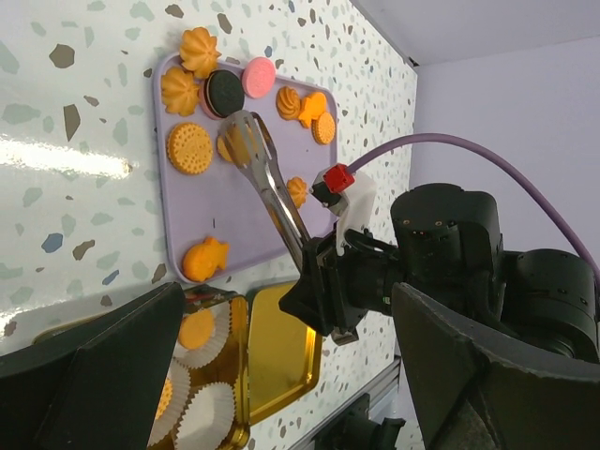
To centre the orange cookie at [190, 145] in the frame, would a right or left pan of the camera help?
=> left
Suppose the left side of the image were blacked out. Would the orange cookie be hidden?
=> yes
